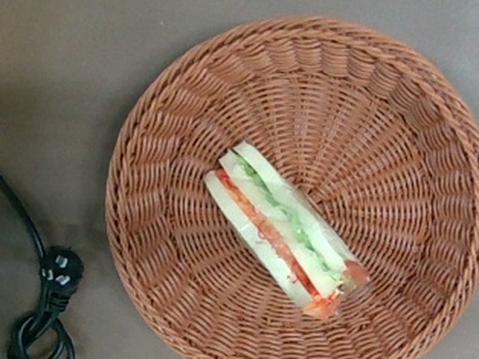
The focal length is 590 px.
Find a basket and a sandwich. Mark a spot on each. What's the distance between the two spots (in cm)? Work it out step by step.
Basket: pixel (351, 115), depth ≈ 45.9 cm
Sandwich: pixel (298, 246), depth ≈ 39.8 cm
Offset in the image plane ≈ 11.0 cm
Depth offset = 45.9 - 39.8 = 6.1 cm
Total distance = sqrt(offset in the image plane^2 + depth offset^2) = sqrt(11.0^2 + 6.1^2) = 12.6 cm
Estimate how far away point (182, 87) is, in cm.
42.9
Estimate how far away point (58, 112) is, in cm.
48.3
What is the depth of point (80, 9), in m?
0.460
